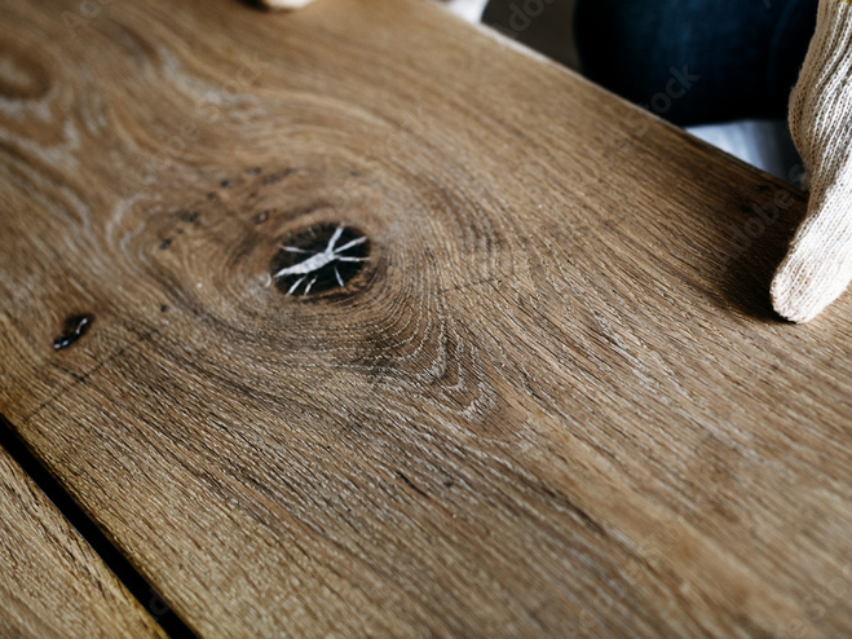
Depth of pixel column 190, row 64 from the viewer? 62.2 centimetres
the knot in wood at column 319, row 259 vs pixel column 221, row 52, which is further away Pixel column 221, row 52
